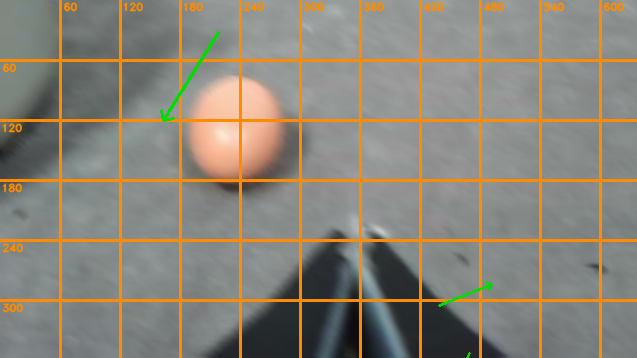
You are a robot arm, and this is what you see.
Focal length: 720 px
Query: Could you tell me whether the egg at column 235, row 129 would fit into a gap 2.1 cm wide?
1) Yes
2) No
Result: 2
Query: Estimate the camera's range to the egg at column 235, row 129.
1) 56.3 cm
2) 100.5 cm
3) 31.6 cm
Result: 3
